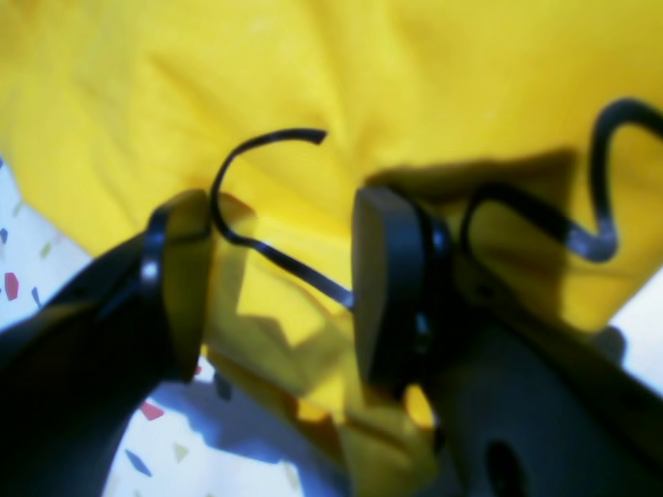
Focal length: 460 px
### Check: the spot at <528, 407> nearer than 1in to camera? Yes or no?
no

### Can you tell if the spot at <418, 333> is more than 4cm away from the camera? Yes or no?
yes

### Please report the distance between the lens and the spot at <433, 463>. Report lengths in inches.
4.2in

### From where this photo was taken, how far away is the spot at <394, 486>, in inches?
4.2in

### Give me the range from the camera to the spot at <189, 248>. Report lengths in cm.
9.9cm

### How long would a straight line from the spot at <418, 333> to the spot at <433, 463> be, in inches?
1.6in

